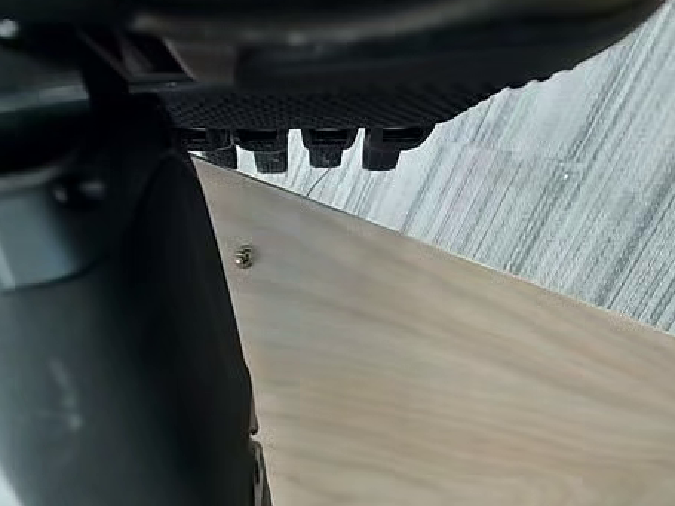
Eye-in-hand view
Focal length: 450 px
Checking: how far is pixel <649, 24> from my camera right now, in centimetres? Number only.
73.5
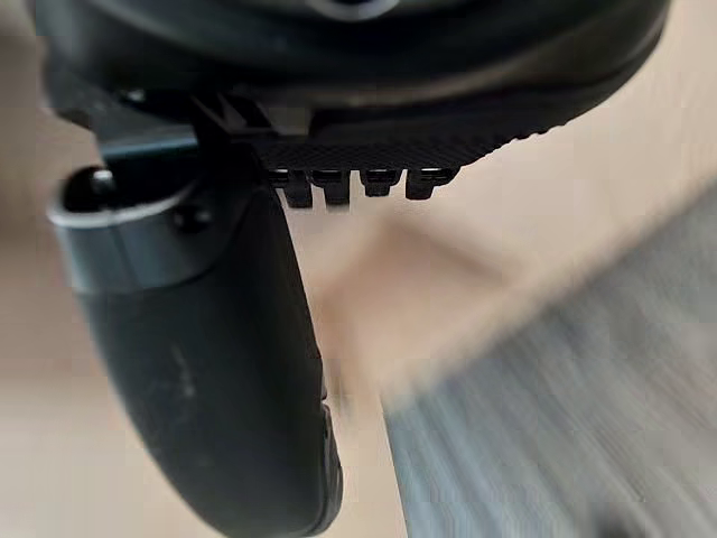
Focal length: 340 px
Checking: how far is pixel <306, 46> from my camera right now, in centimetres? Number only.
4.5
